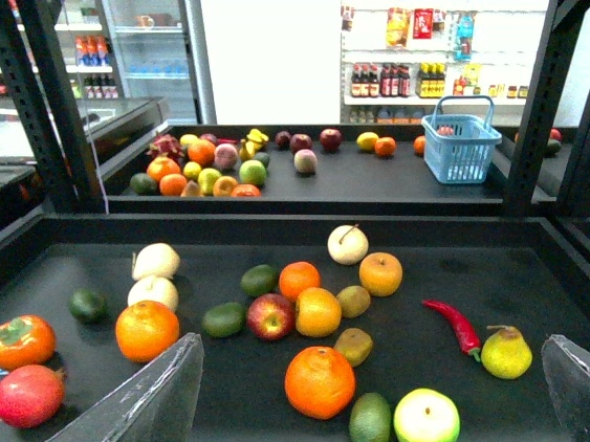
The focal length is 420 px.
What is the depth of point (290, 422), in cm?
59.3
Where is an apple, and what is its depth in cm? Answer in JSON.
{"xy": [270, 315], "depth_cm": 71.8}
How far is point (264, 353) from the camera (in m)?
0.705
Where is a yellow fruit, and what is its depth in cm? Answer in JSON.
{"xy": [317, 310], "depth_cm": 71.6}
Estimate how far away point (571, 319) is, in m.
0.785
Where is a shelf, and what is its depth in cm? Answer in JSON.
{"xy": [587, 263], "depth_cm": 83.2}
